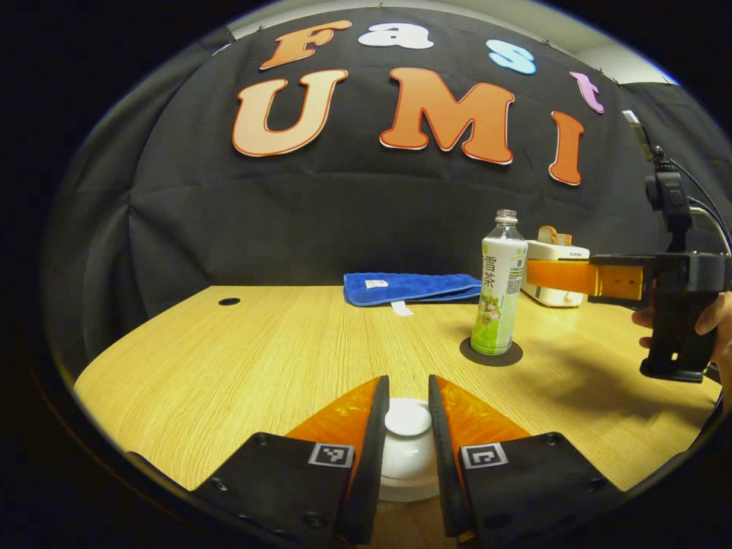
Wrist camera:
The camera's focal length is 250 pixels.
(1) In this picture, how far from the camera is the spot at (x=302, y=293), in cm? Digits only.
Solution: 63.0
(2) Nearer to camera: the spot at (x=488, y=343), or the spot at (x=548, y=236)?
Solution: spot at (x=488, y=343)
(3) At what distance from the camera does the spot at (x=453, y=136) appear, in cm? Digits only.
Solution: 49.8
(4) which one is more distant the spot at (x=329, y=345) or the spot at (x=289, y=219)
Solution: spot at (x=289, y=219)
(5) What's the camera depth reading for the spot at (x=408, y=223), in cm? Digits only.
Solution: 59.2
